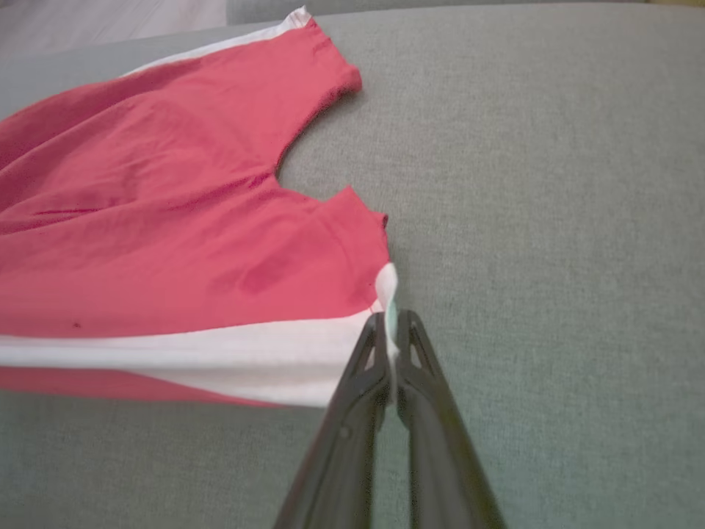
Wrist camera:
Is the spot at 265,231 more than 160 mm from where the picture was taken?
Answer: Yes
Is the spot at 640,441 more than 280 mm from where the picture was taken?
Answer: No
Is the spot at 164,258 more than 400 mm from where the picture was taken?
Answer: No
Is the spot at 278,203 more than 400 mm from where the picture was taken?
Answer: No
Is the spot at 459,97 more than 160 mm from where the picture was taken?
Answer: Yes
